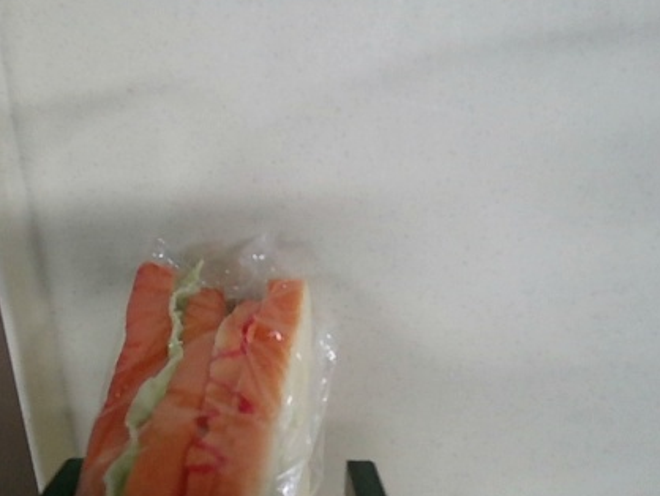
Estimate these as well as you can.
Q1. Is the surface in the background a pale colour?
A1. Yes, the surface is a pale, whitish colour.

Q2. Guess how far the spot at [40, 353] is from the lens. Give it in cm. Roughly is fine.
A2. 19 centimetres

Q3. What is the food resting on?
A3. It is resting on a plain whitish surface.

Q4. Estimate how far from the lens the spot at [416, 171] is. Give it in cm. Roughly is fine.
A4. 19 centimetres

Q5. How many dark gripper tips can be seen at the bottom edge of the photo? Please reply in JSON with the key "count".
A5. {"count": 2}

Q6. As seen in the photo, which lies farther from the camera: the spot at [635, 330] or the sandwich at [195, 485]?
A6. The spot at [635, 330]

